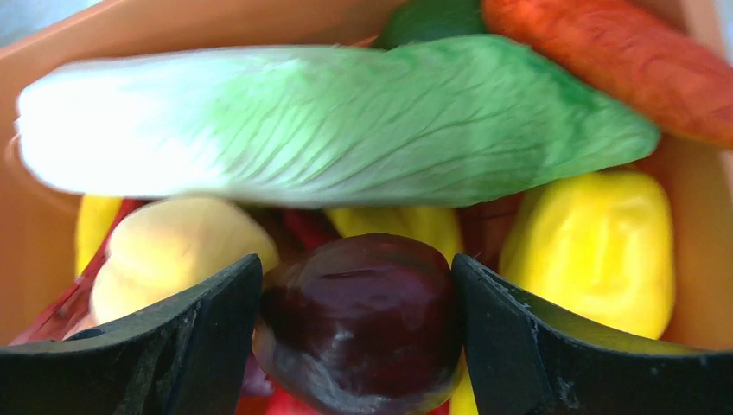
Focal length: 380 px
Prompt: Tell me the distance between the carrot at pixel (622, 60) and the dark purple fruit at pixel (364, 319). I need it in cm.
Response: ~12.8 centimetres

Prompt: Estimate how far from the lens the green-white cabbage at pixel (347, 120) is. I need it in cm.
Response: It's 15.4 centimetres away.

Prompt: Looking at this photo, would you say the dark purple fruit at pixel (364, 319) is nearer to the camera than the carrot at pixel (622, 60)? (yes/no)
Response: Yes

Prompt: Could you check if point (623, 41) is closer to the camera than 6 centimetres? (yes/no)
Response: No

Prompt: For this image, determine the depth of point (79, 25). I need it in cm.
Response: Approximately 17.6 centimetres.

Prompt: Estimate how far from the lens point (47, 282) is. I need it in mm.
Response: It's roughly 258 millimetres from the lens.

